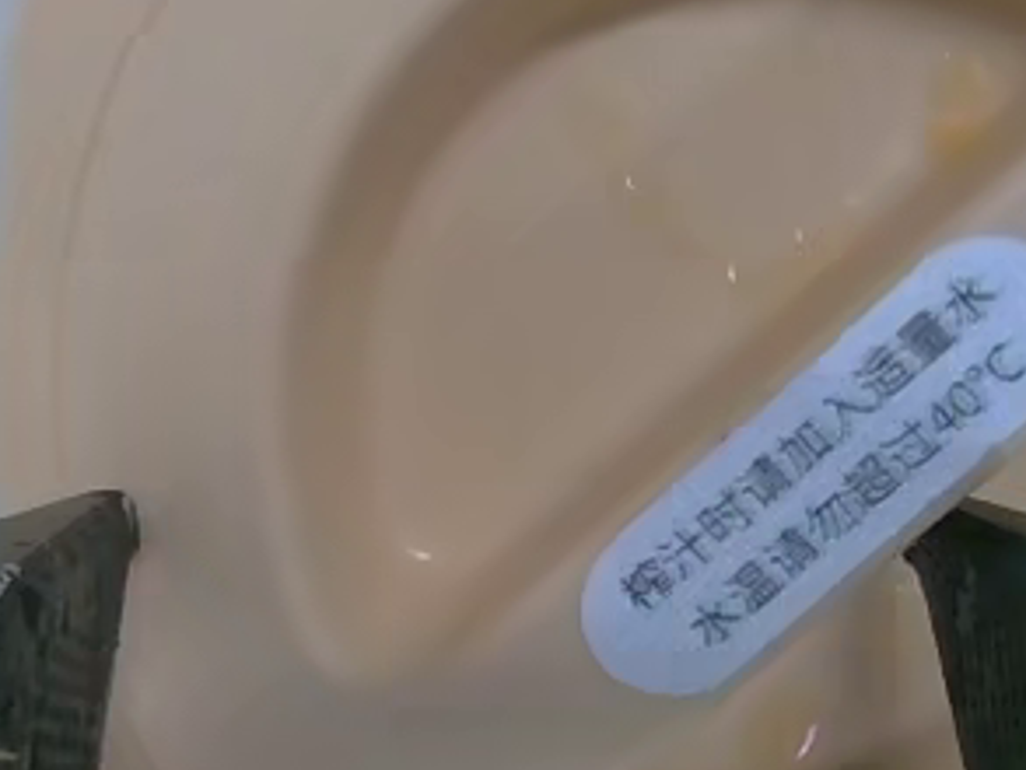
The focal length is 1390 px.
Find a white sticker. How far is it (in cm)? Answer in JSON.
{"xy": [964, 355], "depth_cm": 8.2}
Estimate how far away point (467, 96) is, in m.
0.098
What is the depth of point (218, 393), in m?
0.098
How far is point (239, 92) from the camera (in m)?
0.094
